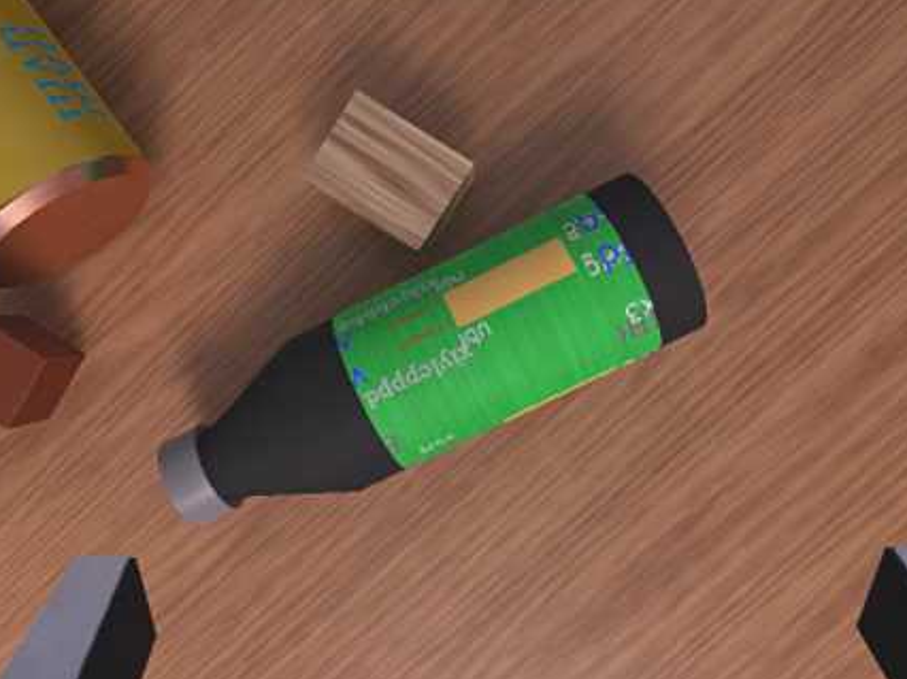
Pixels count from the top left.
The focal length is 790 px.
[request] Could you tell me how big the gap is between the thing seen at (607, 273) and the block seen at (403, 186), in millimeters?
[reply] 7 millimeters
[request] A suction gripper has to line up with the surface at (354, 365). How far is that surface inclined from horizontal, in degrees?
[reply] 22 deg
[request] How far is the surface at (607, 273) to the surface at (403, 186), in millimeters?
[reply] 70 millimeters
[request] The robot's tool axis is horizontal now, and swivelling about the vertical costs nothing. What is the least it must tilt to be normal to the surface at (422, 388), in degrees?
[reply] 80 deg
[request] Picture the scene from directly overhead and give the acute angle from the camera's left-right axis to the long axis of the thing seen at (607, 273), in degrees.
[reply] 26 deg
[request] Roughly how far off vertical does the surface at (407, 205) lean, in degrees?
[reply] 90 deg
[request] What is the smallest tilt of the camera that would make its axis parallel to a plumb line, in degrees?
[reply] 2 deg
